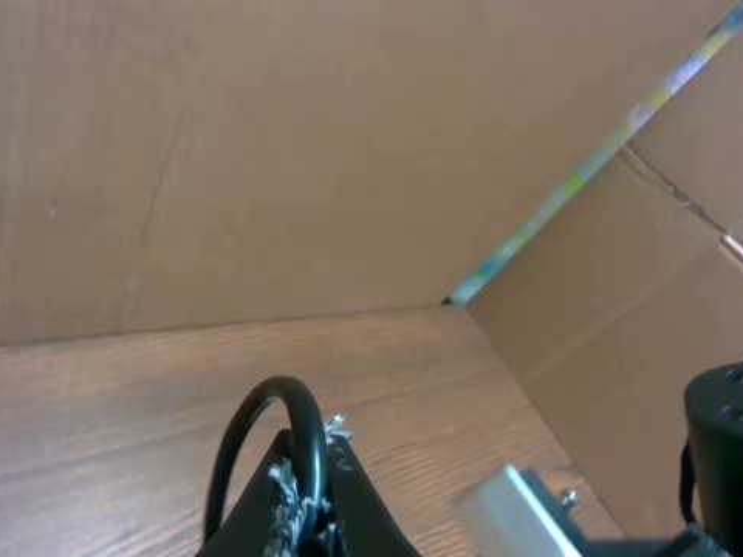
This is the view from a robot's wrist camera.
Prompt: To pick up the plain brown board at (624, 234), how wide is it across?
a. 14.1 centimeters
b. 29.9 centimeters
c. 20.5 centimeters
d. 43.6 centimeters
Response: c.

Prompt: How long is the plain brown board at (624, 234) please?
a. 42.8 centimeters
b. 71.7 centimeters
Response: a.

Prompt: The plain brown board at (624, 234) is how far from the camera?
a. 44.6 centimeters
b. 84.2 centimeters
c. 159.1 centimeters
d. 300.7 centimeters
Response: b.

